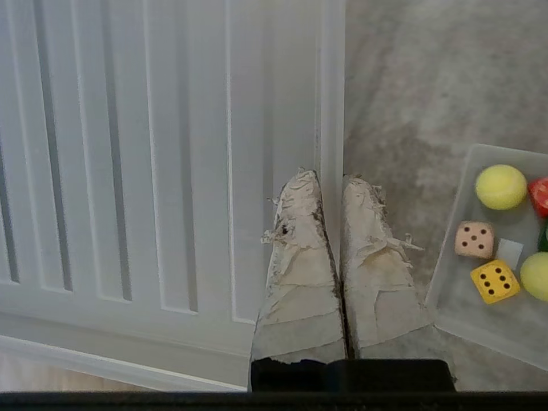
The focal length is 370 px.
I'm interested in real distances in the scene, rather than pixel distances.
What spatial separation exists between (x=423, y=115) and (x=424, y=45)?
145mm

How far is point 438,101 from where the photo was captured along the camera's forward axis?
25.23 inches

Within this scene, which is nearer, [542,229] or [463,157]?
[542,229]

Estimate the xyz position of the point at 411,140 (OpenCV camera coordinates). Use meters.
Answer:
(0.248, -0.117, 0.649)

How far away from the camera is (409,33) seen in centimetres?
69.9

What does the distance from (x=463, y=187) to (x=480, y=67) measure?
0.219 metres

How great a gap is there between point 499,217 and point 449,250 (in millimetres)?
90

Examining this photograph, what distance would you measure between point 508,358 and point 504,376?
0.025 meters

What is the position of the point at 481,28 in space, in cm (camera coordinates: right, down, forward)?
(37.1, -31.7, 63.3)

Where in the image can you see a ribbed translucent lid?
(131,153)

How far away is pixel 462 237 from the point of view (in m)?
0.529

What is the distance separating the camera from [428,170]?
2.041 ft

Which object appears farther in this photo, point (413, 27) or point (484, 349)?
point (413, 27)

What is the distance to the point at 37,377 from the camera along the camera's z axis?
1017 mm

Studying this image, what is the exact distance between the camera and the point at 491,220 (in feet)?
1.802

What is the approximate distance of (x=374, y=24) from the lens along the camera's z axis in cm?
73.9

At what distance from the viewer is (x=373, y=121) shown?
0.694 m
